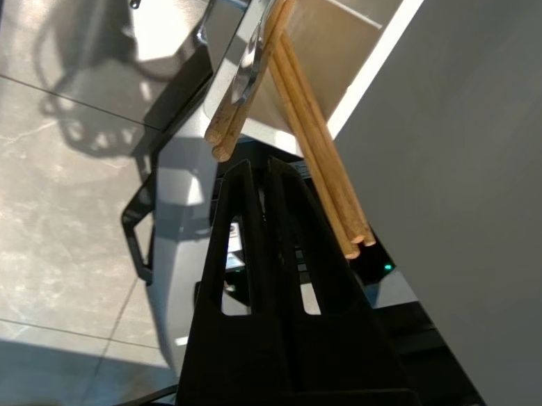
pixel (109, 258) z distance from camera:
984 mm
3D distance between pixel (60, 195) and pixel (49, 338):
431 mm
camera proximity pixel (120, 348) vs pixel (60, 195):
Pixel (60, 195)
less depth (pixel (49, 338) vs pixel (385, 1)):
Pixel (385, 1)
